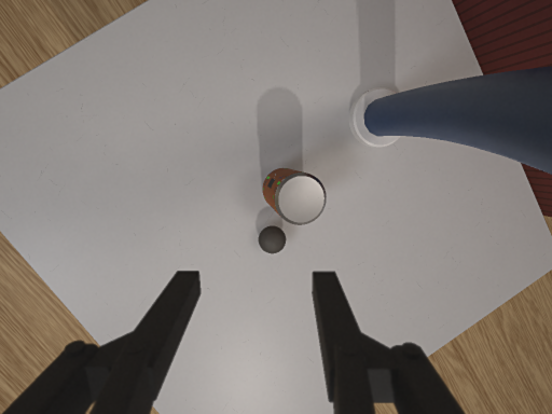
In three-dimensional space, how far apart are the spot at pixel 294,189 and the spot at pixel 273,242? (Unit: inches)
4.7 inches
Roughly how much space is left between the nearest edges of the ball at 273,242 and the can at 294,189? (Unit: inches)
1.0 inches
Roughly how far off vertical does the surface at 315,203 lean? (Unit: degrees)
90 degrees
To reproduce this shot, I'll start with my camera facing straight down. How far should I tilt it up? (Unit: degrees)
13 degrees
